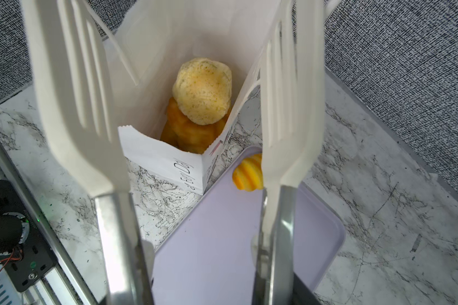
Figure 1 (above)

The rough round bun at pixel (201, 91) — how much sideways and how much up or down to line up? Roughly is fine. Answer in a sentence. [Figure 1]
Centering the claw on the rough round bun at pixel (201, 91) means moving it 1 cm to the left and 5 cm up.

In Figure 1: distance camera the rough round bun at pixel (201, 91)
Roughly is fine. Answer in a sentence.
The depth of the rough round bun at pixel (201, 91) is 25 cm.

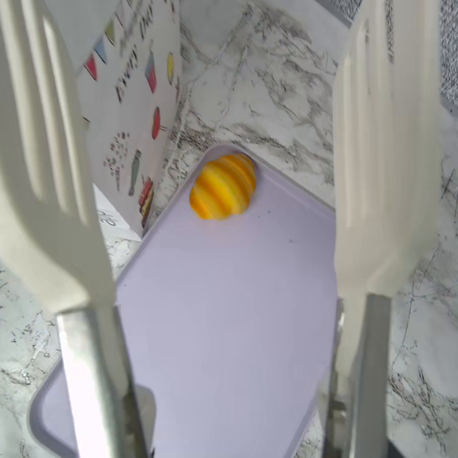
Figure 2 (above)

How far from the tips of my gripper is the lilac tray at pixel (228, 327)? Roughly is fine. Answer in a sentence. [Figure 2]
The lilac tray at pixel (228, 327) lies roughly 27 cm from the fingertips.

